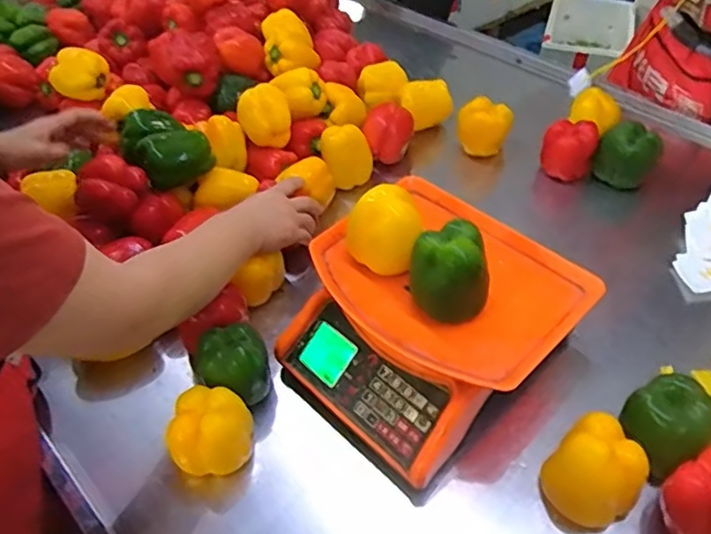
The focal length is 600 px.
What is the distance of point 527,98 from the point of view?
112.8cm

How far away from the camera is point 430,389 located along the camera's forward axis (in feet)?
2.097

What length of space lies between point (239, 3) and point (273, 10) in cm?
6.7

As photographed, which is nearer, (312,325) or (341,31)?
(312,325)

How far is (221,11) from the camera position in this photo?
3.794 ft

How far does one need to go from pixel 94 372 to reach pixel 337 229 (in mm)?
360

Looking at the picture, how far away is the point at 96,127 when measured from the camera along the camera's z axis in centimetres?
85.8

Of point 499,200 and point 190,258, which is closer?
point 190,258

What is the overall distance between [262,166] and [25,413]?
19.06 inches

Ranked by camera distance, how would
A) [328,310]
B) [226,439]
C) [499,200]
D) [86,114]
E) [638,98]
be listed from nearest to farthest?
1. [226,439]
2. [328,310]
3. [86,114]
4. [499,200]
5. [638,98]

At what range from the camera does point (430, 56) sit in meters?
1.322

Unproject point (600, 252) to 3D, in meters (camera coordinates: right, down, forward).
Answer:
(0.366, -0.021, 0.900)

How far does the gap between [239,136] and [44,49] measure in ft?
2.258

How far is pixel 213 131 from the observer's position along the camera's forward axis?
2.976ft

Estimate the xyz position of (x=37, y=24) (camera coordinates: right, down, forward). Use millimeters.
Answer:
(-706, -538, 1340)

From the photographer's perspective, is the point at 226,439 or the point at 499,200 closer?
the point at 226,439

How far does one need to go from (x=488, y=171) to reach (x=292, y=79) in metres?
0.372

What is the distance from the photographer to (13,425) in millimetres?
637

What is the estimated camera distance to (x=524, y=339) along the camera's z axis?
62.0 cm

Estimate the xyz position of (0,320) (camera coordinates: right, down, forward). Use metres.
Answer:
(-0.258, 0.039, 0.441)

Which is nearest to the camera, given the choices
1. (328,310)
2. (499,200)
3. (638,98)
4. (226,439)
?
(226,439)

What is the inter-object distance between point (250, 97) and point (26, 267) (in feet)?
1.812

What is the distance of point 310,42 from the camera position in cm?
112.3
